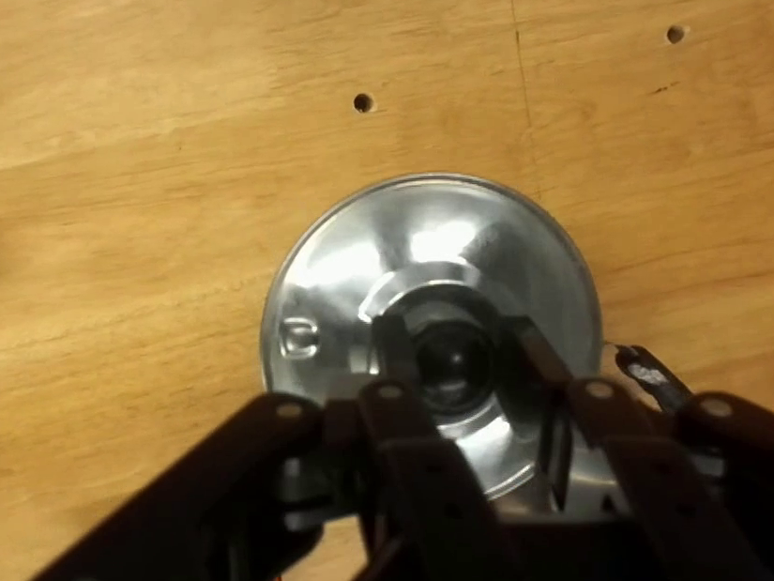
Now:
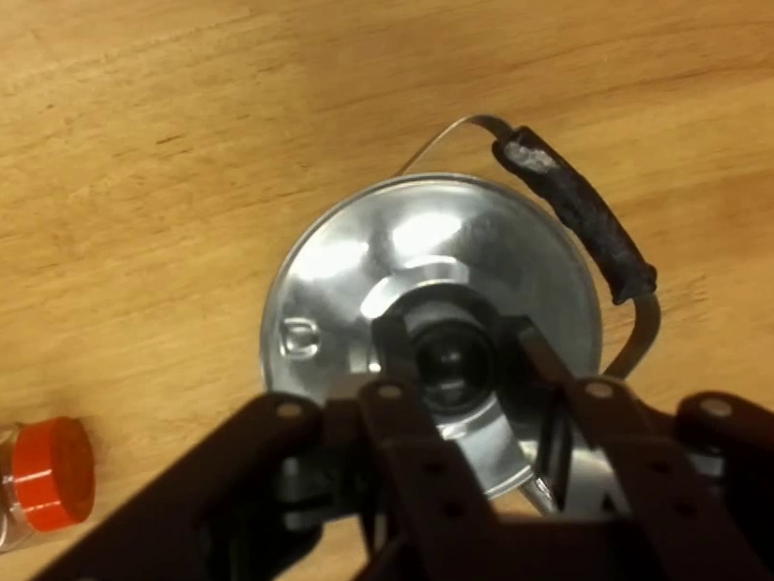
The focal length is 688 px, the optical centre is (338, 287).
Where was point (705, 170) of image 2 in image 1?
[761, 345]
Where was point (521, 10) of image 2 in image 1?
[627, 228]
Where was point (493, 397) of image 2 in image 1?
moved
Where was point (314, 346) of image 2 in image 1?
moved
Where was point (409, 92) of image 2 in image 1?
hidden
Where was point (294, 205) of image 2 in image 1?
hidden
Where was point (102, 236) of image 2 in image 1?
hidden
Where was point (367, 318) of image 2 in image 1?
moved
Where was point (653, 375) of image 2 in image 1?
hidden
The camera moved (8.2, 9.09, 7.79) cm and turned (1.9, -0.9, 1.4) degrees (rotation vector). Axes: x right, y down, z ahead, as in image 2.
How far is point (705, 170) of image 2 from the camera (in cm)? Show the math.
In image 1: (761, 345)
Lens distortion: small
Without the rotation = (761, 345) rotated by (-1.9, 0.9, -1.4) degrees = (779, 358)
Parallax in y = 358 - 170 = 188 px
Pixels from centre = 358 - 287 = 71 px
Depth = (focal length · move down - pixels from centre · move ahead) / parallax = (688 · 9.09 - 71 · 7.79) / 188 = (6253.92 - 553.09) / 188 = 5700.83 / 188 = 30.3 cm
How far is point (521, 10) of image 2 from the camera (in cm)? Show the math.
In image 1: (627, 228)
Lens distortion: small
Without the rotation = (627, 228) rotated by (-1.9, 0.9, -1.4) degrees = (638, 243)
Parallax in y = 243 - 10 = 233 px
Pixels from centre = 243 - 287 = -44 px
Depth = (focal length · move down - pixels from centre · move ahead) / parallax = (688 · 9.09 - (-44) · 7.79) / 233 = (6253.92 - (-342.76)) / 233 = 6596.68 / 233 = 28.3 cm
